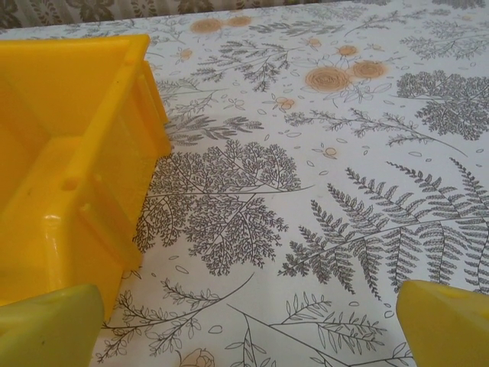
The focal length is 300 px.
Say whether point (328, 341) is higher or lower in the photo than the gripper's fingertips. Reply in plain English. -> In the photo, point (328, 341) appears lower than the gripper's fingertips.
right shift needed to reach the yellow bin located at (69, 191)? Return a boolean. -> false
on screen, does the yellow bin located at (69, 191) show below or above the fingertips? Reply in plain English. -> In the frame, the yellow bin located at (69, 191) is above the fingertips.
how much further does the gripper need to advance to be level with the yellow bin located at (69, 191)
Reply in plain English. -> In the gripper's forward direction, the gap from the tips to the yellow bin located at (69, 191) measures 1.3 inches.
